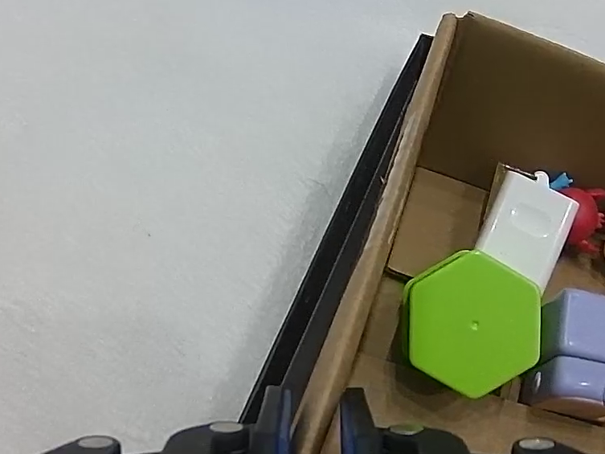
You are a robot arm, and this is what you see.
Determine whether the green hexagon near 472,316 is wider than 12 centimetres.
no
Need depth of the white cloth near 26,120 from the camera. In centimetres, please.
31.0 centimetres
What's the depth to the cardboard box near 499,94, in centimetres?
24.3 centimetres
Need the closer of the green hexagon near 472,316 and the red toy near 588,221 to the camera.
the green hexagon
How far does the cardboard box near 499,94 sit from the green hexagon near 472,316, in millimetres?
106 millimetres
